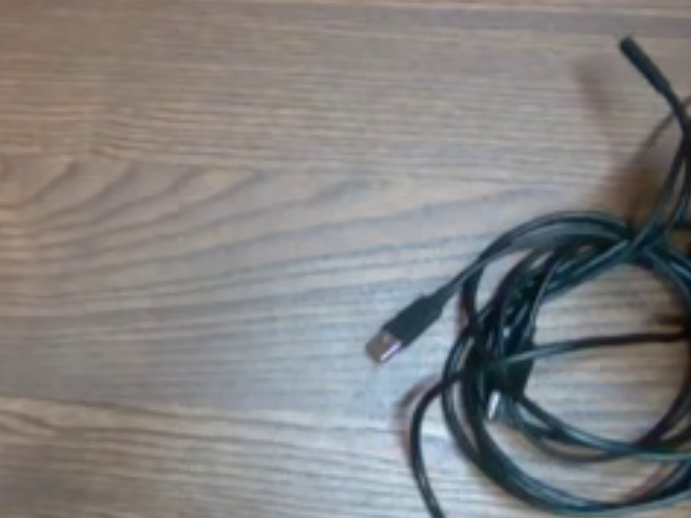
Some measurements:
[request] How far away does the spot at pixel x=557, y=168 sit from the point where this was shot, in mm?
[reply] 505 mm
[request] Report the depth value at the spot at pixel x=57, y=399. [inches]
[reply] 17.7 in
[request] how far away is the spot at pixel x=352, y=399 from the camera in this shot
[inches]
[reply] 18.4 in
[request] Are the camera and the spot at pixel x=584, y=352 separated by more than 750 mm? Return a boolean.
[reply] false
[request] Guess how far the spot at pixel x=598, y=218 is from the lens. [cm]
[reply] 50.0 cm
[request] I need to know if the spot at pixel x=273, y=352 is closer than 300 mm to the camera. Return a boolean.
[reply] false
